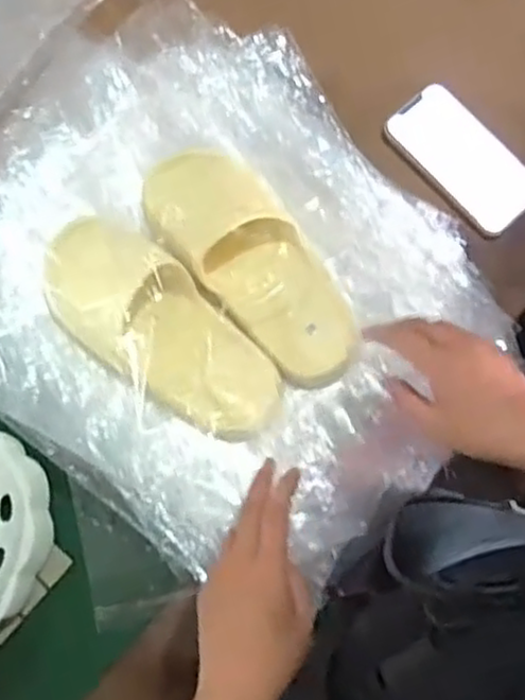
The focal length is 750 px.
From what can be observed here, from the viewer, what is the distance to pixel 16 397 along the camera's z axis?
0.640 metres

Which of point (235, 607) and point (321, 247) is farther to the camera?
point (321, 247)

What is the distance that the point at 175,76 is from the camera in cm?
69.9

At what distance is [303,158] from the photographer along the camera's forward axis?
26.81 inches

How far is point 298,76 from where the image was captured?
705 millimetres

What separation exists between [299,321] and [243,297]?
5.3 centimetres

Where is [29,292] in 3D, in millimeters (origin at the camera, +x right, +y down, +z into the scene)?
(-204, -52, 667)

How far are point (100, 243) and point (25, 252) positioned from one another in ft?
0.241

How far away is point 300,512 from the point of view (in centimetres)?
63.9

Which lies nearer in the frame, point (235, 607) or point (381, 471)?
point (235, 607)

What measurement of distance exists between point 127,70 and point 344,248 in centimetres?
26.8

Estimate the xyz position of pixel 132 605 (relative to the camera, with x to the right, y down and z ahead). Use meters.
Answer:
(-0.111, 0.217, 0.665)

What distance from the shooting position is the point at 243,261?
64.0 centimetres

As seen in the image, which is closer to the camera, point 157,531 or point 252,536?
point 252,536

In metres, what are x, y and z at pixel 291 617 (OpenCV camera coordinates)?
(0.019, 0.168, 0.488)

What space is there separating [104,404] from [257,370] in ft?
0.433

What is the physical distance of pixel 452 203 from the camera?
0.728 meters

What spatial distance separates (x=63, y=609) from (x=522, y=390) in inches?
17.38

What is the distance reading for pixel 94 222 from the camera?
68.4 cm

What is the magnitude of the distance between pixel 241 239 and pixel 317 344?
0.375ft

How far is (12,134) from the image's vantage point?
71.2 centimetres
